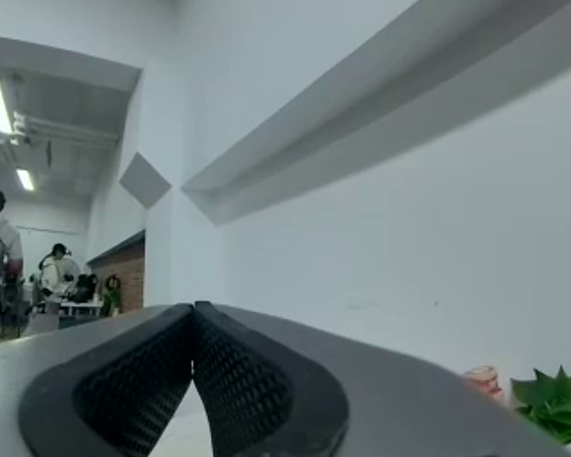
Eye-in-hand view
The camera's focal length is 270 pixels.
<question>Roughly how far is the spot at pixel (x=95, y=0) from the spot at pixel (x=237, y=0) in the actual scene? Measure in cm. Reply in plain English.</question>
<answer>Around 96.4cm.</answer>
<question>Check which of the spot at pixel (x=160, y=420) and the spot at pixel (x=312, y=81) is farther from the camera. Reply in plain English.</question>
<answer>The spot at pixel (x=312, y=81), it's more distant.</answer>
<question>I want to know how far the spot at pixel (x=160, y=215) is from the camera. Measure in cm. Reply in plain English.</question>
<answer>105.4cm or so.</answer>
